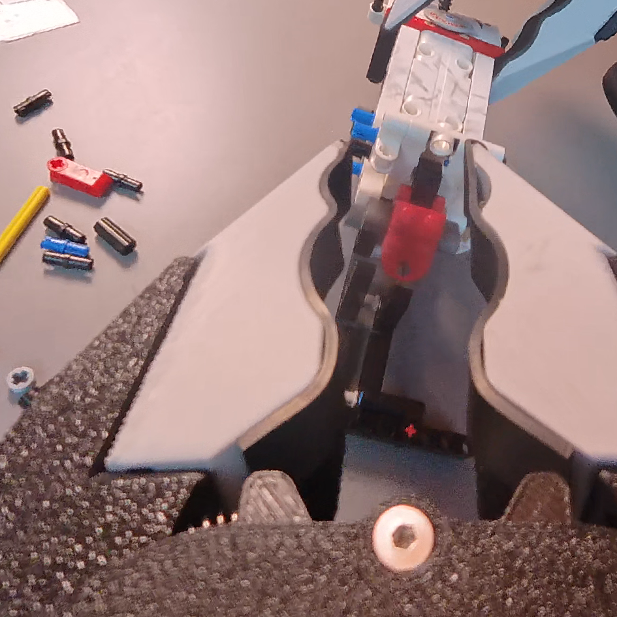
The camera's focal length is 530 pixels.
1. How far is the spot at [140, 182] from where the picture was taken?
Maybe 238 millimetres.
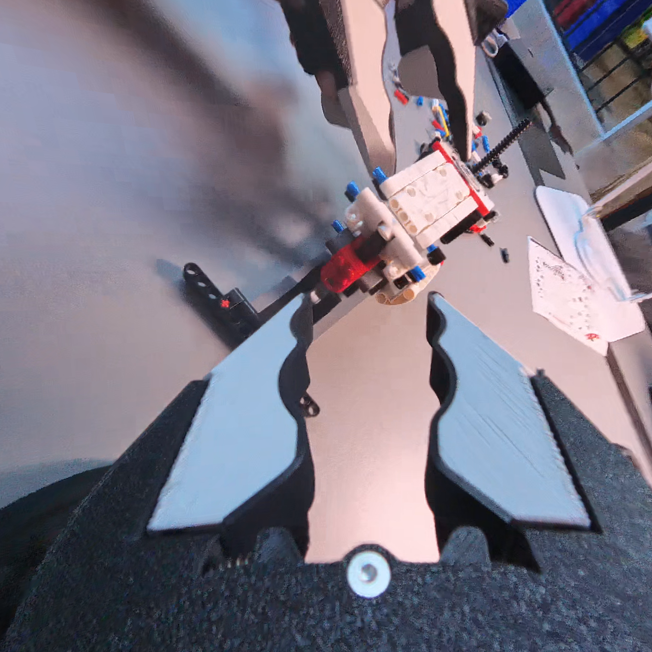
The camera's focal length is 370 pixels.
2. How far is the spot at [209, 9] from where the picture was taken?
Maybe 294 millimetres.
